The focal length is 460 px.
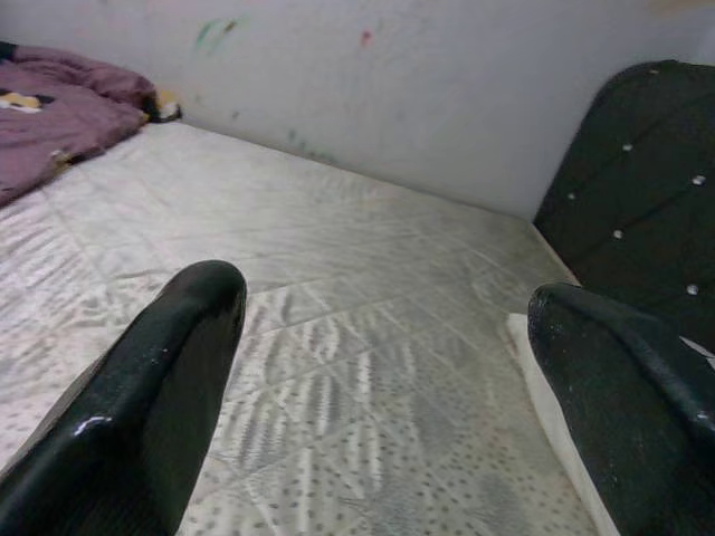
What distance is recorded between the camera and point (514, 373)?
773mm

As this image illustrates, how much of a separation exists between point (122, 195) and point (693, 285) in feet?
3.680

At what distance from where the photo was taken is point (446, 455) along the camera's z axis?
0.579 metres

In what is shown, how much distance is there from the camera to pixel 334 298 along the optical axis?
808 mm

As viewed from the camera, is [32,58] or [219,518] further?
[32,58]

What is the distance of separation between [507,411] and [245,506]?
415 mm

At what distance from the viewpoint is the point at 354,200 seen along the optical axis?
1.245 m

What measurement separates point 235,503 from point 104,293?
0.376 metres

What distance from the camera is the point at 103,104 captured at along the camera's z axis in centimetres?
118.6

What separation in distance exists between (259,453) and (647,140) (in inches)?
42.65

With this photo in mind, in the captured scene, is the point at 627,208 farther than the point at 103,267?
Yes

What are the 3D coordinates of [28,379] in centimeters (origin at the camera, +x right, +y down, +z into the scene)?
(-37.2, 12.6, 50.4)

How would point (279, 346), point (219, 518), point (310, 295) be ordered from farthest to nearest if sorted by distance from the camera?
point (310, 295) → point (279, 346) → point (219, 518)

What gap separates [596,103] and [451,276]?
2.411ft

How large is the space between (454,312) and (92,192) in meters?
0.747

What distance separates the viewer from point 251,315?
704mm

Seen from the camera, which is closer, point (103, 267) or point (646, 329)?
point (646, 329)

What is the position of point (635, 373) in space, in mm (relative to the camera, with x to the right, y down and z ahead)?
(41, 16, 68)

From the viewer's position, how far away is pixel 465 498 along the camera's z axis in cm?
53.2

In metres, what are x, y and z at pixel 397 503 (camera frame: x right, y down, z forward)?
(0.040, 0.262, 0.500)

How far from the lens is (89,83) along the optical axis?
1.238 meters

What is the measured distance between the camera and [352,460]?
0.531 m

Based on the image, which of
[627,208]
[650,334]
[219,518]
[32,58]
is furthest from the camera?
[32,58]
